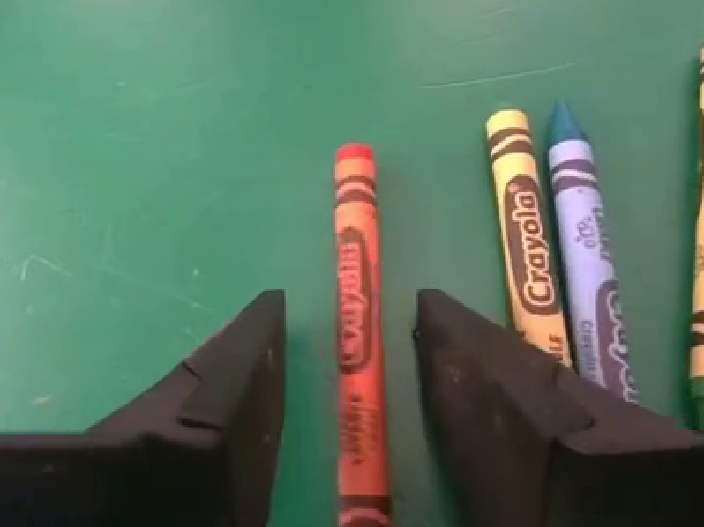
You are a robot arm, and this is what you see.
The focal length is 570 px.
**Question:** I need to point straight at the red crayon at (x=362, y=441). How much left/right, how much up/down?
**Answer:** 0 mm right and 12 mm down, then it's aligned.

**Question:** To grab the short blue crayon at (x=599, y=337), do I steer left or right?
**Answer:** The short blue crayon at (x=599, y=337)? right.

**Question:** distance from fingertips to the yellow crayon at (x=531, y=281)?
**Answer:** That's about 33 mm.

